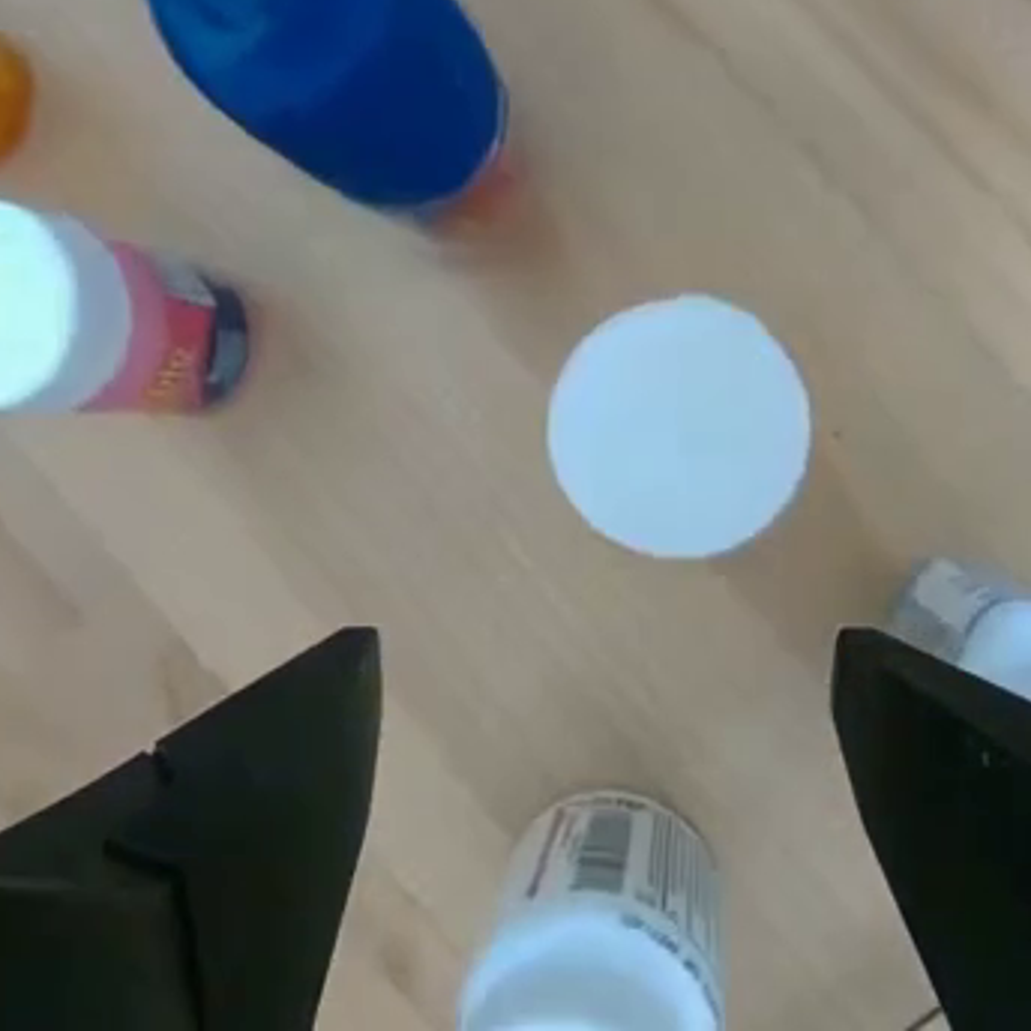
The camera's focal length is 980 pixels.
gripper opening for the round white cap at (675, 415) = 44 mm
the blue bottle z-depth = 149 mm
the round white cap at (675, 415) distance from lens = 170 mm
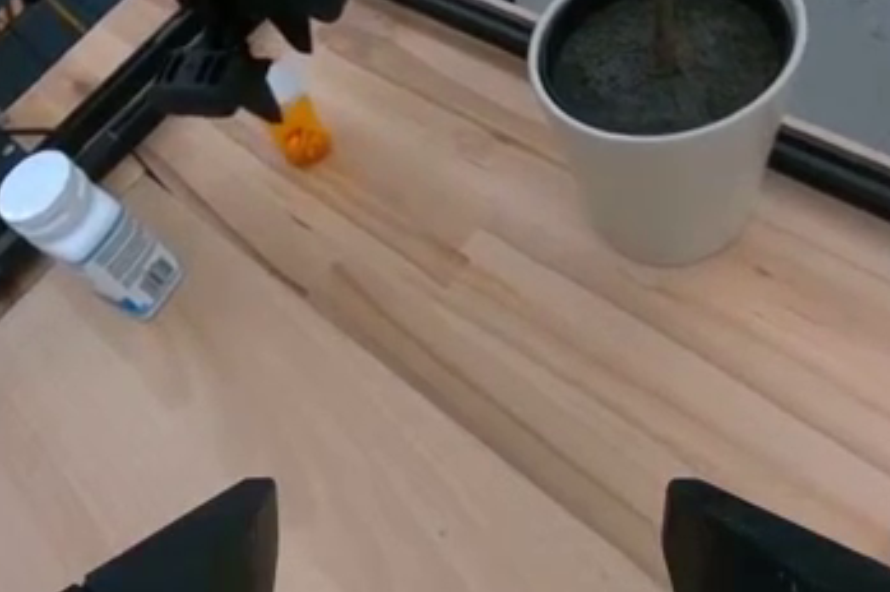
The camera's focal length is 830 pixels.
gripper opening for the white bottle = 36 mm
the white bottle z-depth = 364 mm
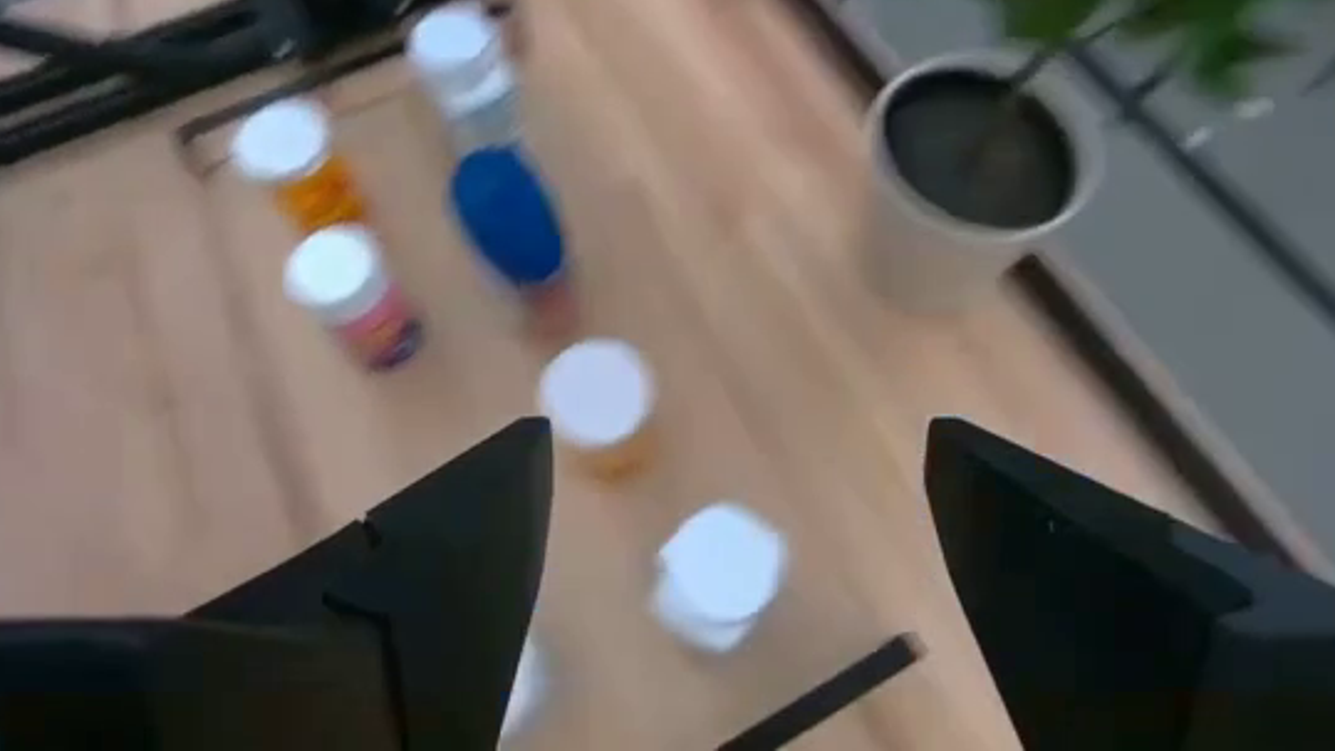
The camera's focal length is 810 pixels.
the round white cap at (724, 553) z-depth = 284 mm
